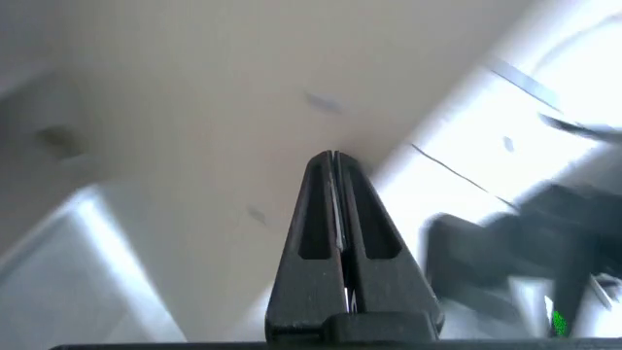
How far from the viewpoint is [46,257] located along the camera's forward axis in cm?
61.2

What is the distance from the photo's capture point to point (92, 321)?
58.8 centimetres

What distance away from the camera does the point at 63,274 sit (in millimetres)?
608

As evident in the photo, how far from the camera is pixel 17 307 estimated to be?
21.86 inches

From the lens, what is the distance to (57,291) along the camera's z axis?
59.0 cm

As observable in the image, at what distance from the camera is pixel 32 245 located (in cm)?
60.8
